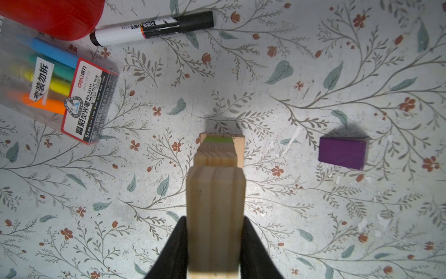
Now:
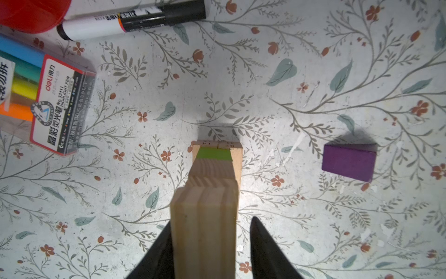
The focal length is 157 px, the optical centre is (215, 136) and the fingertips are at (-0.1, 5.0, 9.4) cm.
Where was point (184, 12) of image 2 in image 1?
[195, 22]
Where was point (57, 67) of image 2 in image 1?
[88, 67]
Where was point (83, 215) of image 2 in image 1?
[100, 200]
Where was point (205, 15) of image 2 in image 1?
[213, 24]
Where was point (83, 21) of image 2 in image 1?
[112, 30]
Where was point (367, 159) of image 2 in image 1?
[358, 149]
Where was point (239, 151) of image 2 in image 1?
[242, 140]
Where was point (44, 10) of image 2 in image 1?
[80, 21]
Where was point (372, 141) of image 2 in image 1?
[364, 134]
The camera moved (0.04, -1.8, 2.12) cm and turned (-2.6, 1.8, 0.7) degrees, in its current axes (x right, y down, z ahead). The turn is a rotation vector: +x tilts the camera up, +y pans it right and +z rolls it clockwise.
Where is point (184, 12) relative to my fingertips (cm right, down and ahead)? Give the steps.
In image 1: (195, 22)
Lens distortion: small
Without the rotation = (195, 22) rotated by (2.6, -1.8, -0.7) degrees = (188, 10)
Disparity in x = 188 - 184 = 4 px, too small to triangulate
Depth ≈ 14.6 cm
Right of the camera ≈ -2.8 cm
Down from the camera ≈ -10.8 cm
Offset = (right, down, depth) - fingertips = (-2.8, -10.8, 14.6) - (-0.1, 5.0, 9.4) = (-2.7, -15.8, 5.2) cm
Between the fingers? no
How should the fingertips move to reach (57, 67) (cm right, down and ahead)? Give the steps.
In image 1: (88, 67)
Lens distortion: small
Without the rotation = (88, 67) rotated by (2.6, -1.8, -0.7) degrees = (76, 58)
Disparity in x = 76 - 57 = 19 px
Pixels from centre = 76 - 215 = -139 px
Depth = (focal length · move right - pixels from centre · move ahead) / disparity = (157 · 0.04 - (-139) · 2.12) / 19 = (6.28 - (-294.68)) / 19 = 300.96 / 19 = 15.8 cm
Right of the camera ≈ -15.9 cm
Down from the camera ≈ -6.5 cm
Offset = (right, down, depth) - fingertips = (-15.9, -6.5, 15.8) - (-0.1, 5.0, 9.4) = (-15.8, -11.5, 6.4) cm
Between the fingers? no
